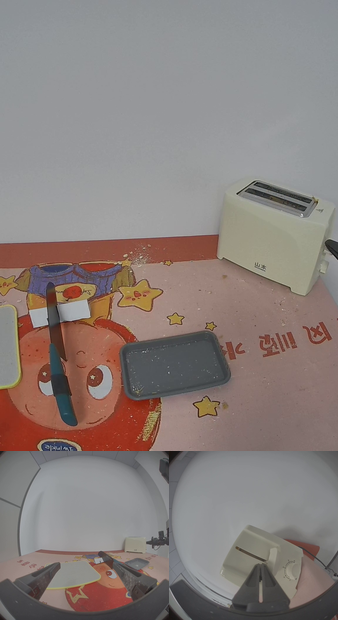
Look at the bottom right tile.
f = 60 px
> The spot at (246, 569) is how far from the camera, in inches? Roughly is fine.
3 in
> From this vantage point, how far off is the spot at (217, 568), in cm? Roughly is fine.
46 cm
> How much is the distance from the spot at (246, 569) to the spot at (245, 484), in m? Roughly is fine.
0.31 m
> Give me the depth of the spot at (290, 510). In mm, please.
209 mm
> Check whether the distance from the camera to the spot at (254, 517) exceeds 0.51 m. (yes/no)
no
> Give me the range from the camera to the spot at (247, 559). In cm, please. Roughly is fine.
9 cm
